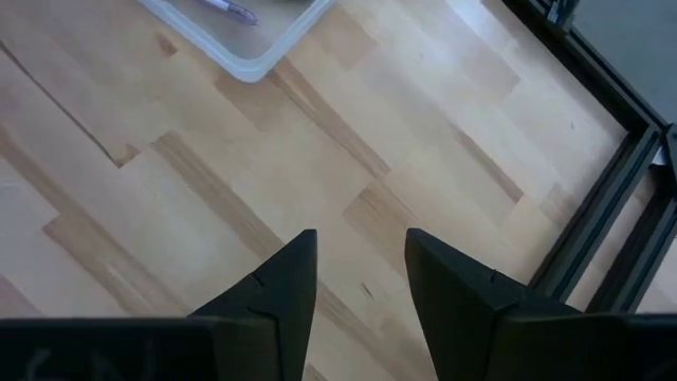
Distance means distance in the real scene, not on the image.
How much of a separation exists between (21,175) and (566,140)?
0.432m

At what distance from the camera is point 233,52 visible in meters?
0.265

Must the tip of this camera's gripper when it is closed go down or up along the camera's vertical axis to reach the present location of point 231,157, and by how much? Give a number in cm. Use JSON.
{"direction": "up", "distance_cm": 4.1}

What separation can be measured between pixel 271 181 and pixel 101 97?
131 millimetres

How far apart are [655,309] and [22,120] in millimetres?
509

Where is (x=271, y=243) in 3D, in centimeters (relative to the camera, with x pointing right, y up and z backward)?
(-4.7, -3.9, -24.3)

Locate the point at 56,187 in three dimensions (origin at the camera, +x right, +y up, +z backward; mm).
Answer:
(-182, 1, -220)

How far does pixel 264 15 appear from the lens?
27.6cm

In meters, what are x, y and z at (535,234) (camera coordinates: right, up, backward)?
(0.170, -0.039, -0.293)

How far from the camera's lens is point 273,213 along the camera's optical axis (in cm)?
24.8

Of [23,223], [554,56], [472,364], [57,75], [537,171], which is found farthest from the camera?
[554,56]

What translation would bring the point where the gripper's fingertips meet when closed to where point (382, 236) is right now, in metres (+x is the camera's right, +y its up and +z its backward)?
(0.023, -0.018, -0.153)

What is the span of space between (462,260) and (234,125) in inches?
8.35

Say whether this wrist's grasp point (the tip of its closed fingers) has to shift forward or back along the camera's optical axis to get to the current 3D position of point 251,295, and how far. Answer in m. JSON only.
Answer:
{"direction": "back", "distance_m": 0.046}

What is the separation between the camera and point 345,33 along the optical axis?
0.957ft

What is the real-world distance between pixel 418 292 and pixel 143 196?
0.206 metres

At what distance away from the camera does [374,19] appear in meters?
0.301

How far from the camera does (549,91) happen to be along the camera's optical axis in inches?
12.99

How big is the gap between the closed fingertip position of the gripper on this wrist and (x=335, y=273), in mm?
146

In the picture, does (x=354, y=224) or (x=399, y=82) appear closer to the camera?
(x=354, y=224)

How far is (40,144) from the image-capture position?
22.3 cm

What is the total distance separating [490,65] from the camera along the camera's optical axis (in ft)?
1.050

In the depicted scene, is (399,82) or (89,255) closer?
(89,255)

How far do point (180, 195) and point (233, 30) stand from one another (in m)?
0.135

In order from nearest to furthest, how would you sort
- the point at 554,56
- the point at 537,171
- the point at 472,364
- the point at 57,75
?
the point at 472,364, the point at 57,75, the point at 537,171, the point at 554,56

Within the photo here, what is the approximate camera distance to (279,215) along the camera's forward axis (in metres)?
0.248

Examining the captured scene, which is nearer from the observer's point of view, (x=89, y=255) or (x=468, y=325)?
(x=468, y=325)
